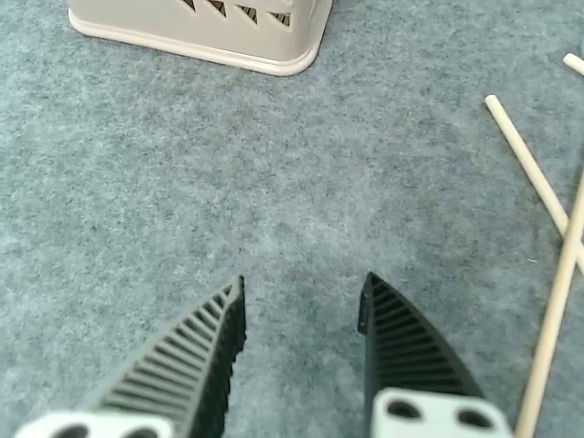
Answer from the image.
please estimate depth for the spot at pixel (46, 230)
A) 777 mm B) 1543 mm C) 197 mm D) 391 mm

C

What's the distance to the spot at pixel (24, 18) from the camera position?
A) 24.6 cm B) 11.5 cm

A

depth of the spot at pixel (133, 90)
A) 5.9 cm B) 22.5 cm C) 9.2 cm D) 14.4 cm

B

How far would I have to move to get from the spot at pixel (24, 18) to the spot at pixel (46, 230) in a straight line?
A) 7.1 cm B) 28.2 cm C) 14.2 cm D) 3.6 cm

C

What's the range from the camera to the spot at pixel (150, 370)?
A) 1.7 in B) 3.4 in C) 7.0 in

B

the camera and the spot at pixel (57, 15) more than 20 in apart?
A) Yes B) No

B

